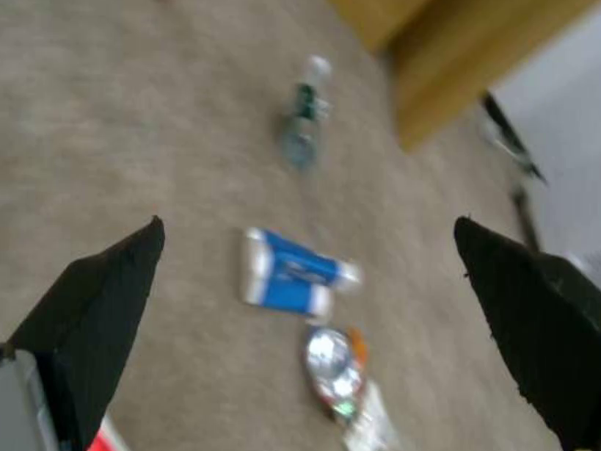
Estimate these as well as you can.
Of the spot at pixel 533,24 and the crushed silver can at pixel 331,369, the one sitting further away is the spot at pixel 533,24.
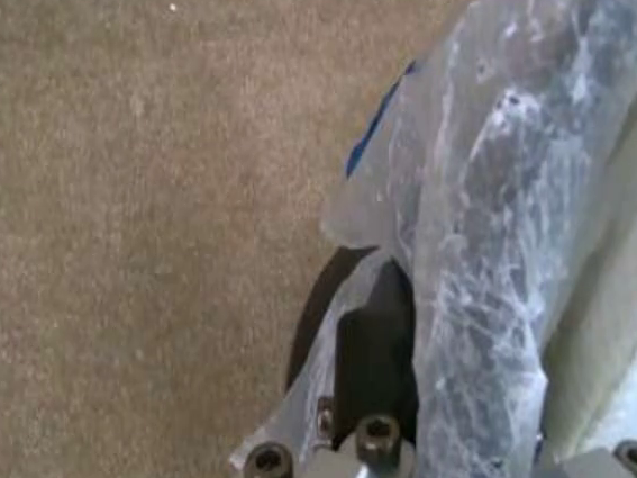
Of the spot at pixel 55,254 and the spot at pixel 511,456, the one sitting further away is the spot at pixel 55,254.
